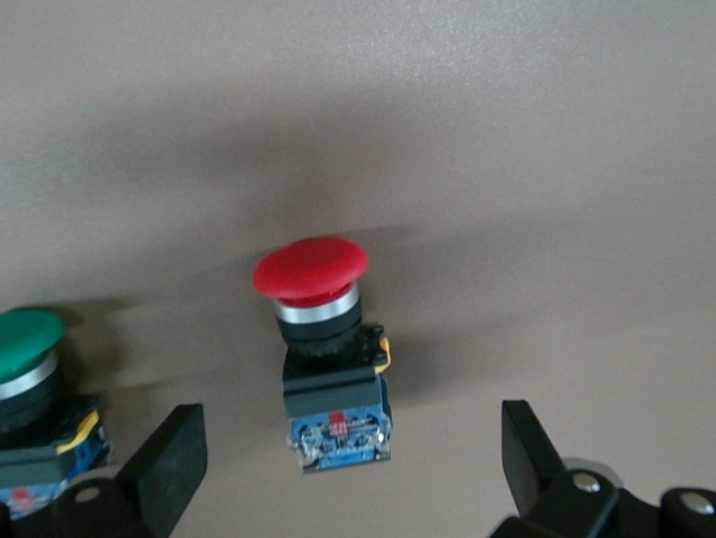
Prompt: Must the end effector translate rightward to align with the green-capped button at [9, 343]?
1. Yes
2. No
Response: 2

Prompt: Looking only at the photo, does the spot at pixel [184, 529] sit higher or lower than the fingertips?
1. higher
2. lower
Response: 2

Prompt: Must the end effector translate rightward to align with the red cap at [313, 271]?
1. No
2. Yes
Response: 1

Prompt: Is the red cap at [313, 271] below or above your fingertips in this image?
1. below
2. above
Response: 2

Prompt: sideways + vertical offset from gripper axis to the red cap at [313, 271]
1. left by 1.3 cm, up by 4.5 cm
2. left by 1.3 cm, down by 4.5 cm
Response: 1

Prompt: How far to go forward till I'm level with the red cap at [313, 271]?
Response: 0.8 cm.

